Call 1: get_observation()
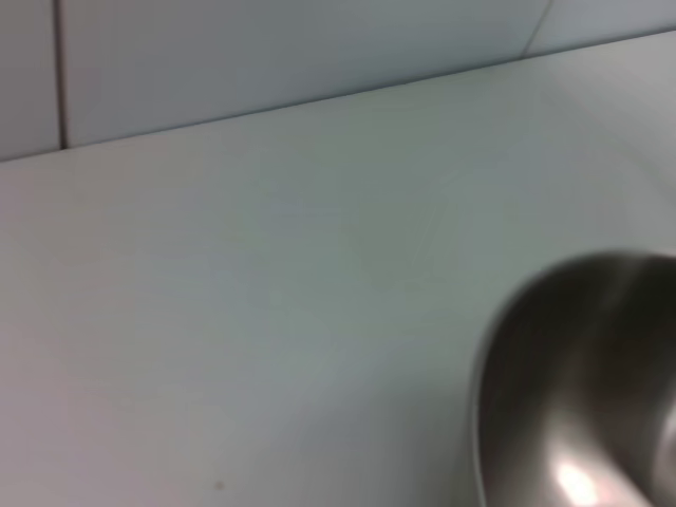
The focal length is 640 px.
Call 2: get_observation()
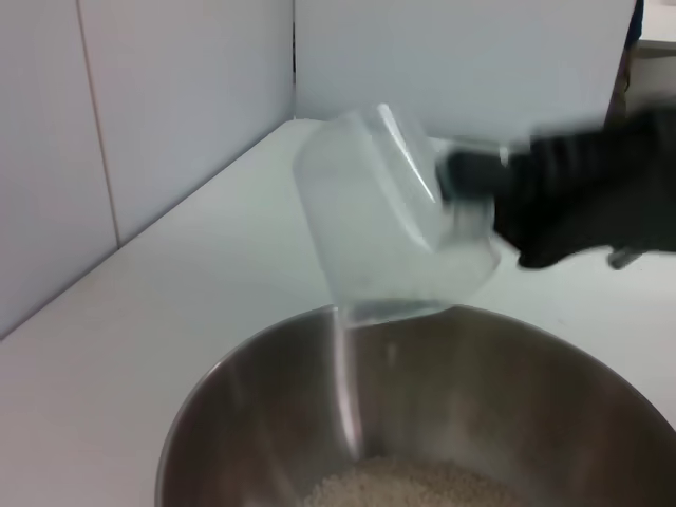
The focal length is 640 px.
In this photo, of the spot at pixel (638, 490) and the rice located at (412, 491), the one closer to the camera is the spot at pixel (638, 490).
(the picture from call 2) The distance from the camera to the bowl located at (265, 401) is 32.4 cm.
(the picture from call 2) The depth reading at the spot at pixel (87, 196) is 52.3 cm.
